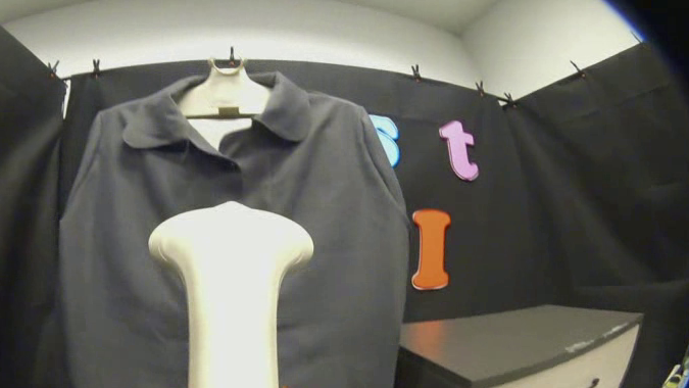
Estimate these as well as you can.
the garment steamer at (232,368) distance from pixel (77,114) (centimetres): 145.8
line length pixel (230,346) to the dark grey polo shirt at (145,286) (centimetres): 28.6
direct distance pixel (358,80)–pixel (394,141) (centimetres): 35.6
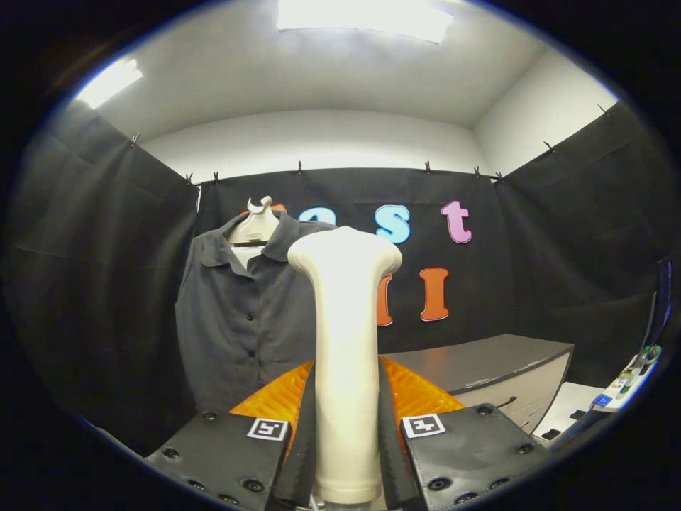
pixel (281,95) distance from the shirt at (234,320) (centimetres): 245.2
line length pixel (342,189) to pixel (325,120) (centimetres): 128.6
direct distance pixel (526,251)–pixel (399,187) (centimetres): 92.1
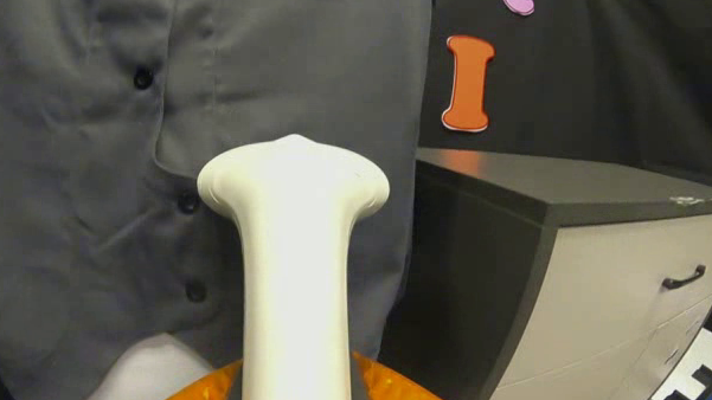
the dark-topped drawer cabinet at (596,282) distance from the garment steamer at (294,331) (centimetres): 24.4
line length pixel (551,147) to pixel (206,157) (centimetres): 123.1
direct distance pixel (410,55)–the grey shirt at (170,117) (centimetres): 19.4
